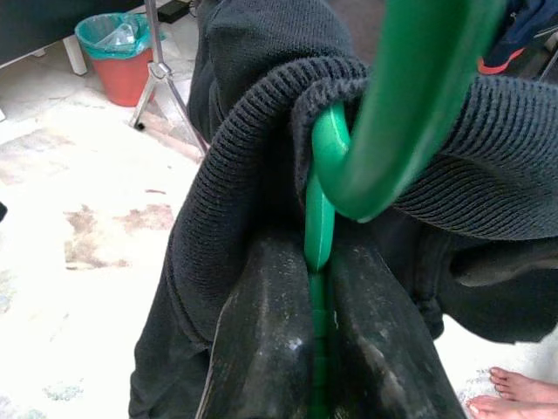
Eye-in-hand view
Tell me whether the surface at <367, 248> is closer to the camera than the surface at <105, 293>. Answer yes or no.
Yes
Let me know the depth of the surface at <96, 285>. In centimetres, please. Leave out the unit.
89.2
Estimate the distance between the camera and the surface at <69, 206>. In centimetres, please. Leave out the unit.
102.8
